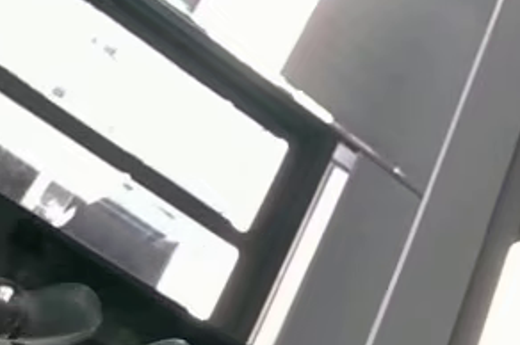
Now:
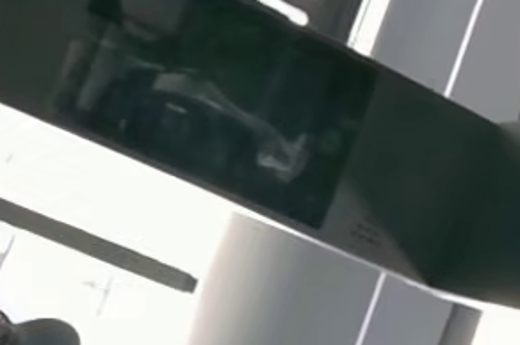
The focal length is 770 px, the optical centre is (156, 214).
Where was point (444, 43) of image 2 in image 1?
[368, 295]
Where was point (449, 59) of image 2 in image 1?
[372, 311]
